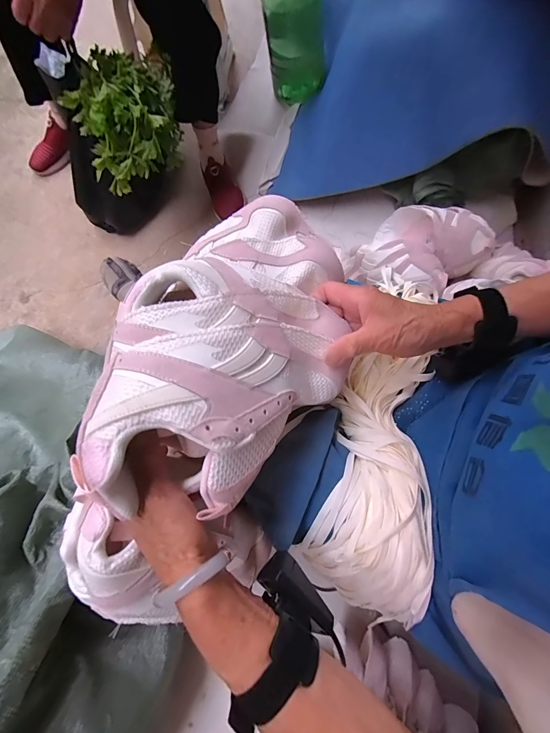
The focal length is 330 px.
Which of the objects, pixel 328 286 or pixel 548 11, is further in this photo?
pixel 548 11

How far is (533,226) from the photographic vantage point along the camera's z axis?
873mm

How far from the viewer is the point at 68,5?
0.528m

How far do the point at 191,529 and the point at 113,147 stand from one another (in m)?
0.732

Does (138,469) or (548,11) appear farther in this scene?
(548,11)

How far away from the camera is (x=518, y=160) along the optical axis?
0.737 m

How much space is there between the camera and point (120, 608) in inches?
11.05

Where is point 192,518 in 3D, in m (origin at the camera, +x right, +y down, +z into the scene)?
(-0.058, 0.108, 0.231)

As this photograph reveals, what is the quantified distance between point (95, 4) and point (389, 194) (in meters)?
1.211

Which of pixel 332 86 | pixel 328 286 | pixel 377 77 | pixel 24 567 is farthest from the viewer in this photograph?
pixel 332 86

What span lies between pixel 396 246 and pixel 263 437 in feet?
1.926

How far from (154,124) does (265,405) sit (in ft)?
2.133

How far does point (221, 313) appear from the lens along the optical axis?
25.4 cm

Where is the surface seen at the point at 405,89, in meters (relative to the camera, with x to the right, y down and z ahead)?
(0.403, -0.853, 1.004)

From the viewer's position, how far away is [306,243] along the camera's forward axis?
33.4cm

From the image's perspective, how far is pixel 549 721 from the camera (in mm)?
169

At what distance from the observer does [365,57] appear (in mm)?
964

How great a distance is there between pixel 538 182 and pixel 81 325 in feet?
3.793

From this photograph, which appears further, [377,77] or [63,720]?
[377,77]

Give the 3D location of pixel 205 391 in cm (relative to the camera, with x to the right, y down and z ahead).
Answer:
(-4.7, 1.7, 22.2)

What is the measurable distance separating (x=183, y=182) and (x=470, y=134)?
0.969 metres

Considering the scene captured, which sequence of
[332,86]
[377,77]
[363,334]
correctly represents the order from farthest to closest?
1. [332,86]
2. [377,77]
3. [363,334]

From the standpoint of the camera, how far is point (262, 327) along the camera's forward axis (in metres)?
0.265
